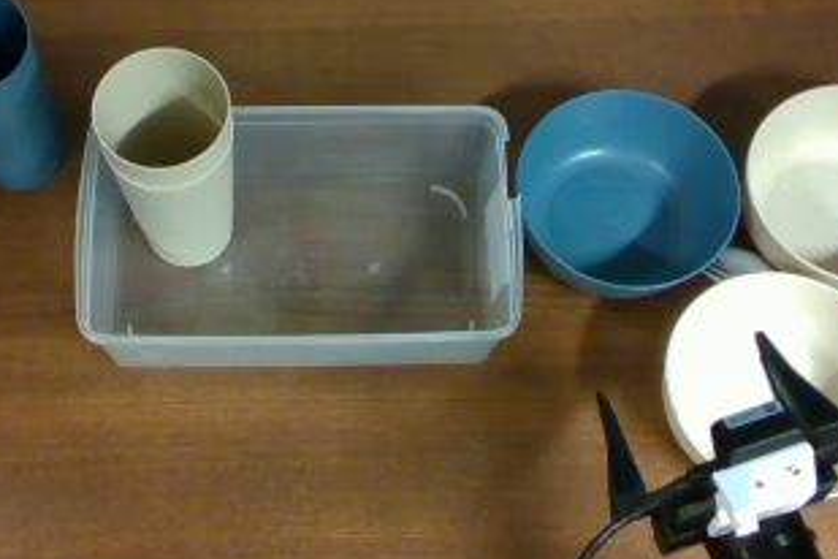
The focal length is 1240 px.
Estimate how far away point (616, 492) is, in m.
0.713
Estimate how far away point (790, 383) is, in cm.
72.8
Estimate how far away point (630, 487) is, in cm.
71.3
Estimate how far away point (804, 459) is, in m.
0.744
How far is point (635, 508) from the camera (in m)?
0.708
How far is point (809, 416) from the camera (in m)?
0.709
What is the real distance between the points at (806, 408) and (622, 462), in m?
0.109
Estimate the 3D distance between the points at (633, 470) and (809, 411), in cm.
10.6
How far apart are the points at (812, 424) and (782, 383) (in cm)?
3.3
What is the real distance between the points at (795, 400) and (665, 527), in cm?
10.8
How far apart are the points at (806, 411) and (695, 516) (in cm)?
9.0
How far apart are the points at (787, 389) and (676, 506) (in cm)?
9.9
